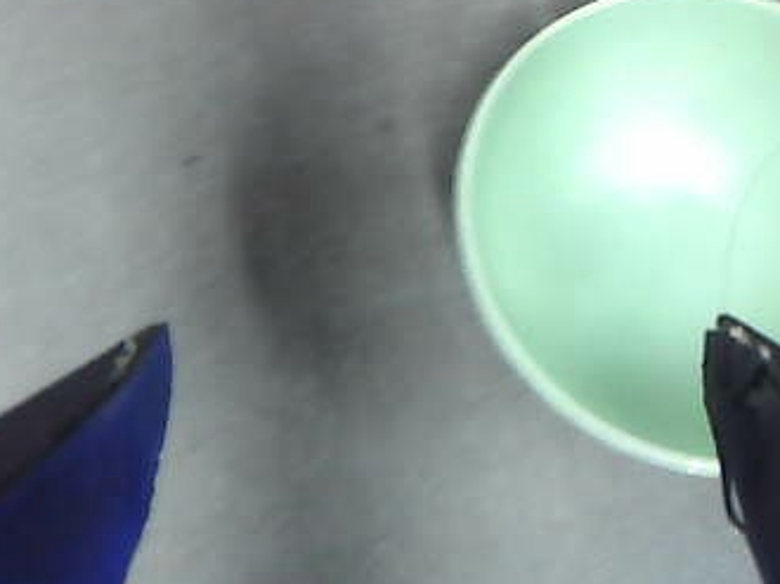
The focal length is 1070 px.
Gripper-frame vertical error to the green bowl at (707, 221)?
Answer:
Down 9.1 centimeters
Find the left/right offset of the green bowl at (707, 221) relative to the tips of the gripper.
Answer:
Right 9.6 centimeters
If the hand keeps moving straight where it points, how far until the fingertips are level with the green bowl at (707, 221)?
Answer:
23.6 centimeters
